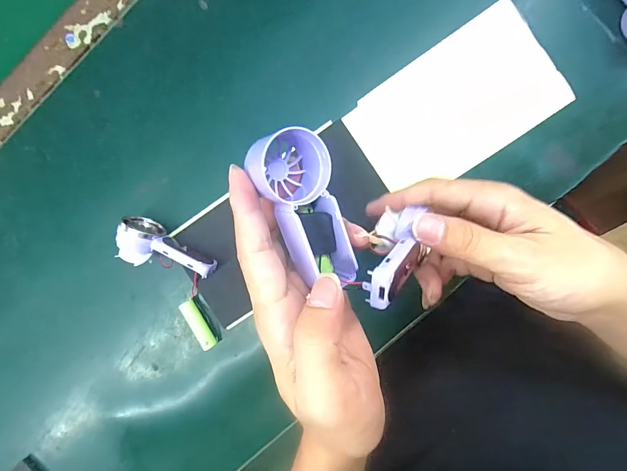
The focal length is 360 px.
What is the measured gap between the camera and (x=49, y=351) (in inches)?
15.02

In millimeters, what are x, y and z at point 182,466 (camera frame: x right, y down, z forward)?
(-134, 236, 371)

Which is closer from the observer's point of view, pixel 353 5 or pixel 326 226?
pixel 326 226

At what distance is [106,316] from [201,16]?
307 millimetres

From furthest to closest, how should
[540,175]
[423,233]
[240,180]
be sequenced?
[540,175]
[423,233]
[240,180]

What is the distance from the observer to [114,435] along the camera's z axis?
377 millimetres

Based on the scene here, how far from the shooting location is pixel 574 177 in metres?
0.309

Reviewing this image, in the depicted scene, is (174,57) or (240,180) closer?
(240,180)

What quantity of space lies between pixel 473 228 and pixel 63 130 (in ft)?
1.264

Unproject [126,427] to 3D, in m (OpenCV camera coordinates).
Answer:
(-0.194, 0.198, 0.375)

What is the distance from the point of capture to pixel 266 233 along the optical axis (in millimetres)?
194

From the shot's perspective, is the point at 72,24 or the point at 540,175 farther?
the point at 72,24

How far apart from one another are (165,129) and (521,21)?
0.337 m

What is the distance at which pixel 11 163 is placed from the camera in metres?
0.368

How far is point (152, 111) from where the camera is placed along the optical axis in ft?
1.160

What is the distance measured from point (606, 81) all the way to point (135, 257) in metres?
0.443

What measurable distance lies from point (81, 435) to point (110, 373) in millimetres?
77

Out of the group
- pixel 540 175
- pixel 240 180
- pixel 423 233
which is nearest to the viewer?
pixel 240 180

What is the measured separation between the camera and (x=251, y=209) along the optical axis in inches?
7.49

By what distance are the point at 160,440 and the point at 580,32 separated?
1.800 feet

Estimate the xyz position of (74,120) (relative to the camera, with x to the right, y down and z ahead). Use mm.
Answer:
(-235, -113, 356)

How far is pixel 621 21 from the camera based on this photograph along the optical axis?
306 mm

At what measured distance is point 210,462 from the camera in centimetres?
36.5
